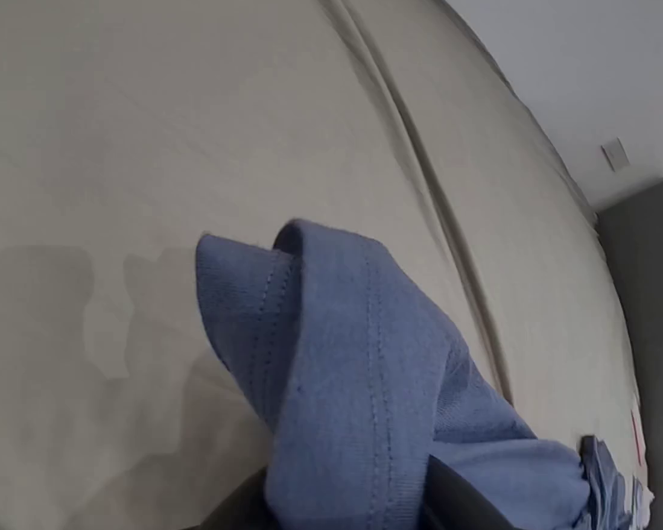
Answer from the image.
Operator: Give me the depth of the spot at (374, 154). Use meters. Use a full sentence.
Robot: The estimated depth of the spot at (374, 154) from the camera is 0.282 meters.
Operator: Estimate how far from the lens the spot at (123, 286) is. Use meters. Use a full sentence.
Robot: From the lens, the spot at (123, 286) is about 0.133 meters away.
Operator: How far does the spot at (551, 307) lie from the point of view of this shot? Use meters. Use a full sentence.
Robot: Looking through the camera, the spot at (551, 307) is about 0.431 meters away.
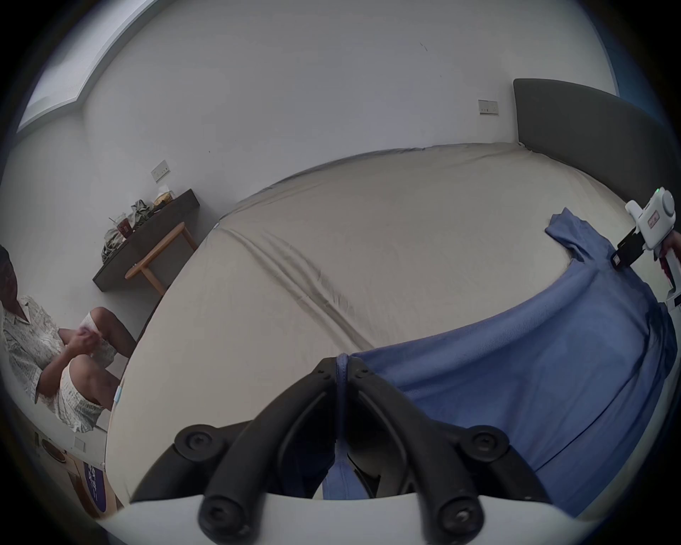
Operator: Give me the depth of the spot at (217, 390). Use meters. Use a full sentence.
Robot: The estimated depth of the spot at (217, 390) from the camera is 0.235 meters.
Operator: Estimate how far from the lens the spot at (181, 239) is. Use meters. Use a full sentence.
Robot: From the lens, the spot at (181, 239) is about 0.919 meters away.
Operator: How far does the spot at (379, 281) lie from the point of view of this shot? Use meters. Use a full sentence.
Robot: Looking through the camera, the spot at (379, 281) is about 0.311 meters away.
